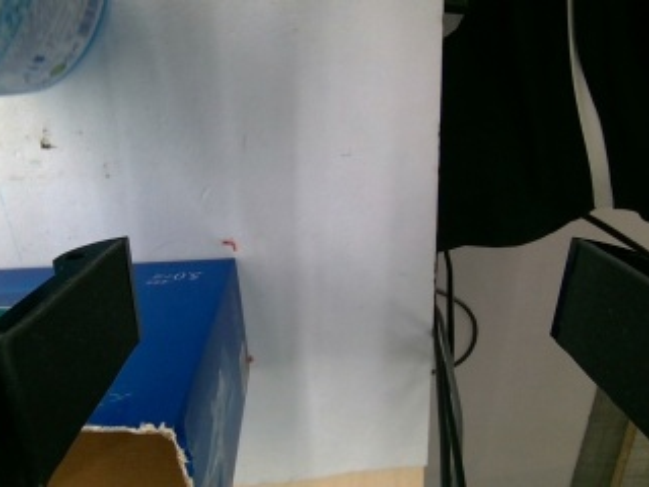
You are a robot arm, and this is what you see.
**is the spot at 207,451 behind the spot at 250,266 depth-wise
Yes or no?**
No

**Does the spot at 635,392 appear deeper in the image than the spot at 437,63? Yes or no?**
No

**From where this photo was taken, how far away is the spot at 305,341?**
13.3 inches

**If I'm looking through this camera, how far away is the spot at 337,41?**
10.6 inches

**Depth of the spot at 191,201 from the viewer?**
11.7 inches

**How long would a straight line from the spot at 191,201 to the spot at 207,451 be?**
6.4 inches

